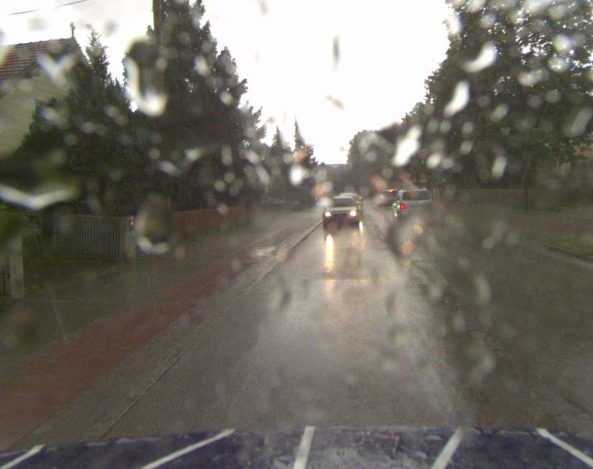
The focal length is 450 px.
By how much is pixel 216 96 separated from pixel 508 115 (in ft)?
54.3

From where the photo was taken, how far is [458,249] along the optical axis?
12265mm

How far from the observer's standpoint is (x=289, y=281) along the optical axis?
351 inches

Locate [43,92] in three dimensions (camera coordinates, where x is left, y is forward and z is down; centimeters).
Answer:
(870, 1558, -494)

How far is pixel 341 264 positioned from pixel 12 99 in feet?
37.8

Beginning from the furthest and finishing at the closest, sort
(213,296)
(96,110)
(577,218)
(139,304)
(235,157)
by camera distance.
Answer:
(235,157)
(577,218)
(96,110)
(213,296)
(139,304)

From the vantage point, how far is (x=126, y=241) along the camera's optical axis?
10.8 m

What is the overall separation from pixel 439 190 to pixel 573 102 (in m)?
18.7

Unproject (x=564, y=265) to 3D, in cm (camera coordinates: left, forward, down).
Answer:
(-565, 940, 63)

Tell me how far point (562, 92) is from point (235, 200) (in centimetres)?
1829

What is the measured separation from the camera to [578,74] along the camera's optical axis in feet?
80.9

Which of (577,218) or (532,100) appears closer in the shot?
(577,218)

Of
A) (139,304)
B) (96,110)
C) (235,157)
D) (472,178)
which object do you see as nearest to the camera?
(139,304)

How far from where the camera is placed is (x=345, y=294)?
756cm

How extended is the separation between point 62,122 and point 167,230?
13.1 ft

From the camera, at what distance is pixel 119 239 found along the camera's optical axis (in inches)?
423

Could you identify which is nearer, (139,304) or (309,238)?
(139,304)

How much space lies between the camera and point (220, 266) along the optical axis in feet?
34.8

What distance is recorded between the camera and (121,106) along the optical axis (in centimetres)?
1147

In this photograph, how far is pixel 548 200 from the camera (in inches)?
753

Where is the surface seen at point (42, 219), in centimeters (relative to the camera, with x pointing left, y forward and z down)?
(688, 1254, -44)

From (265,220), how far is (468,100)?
45.7 feet

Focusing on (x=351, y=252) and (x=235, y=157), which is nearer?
(x=351, y=252)
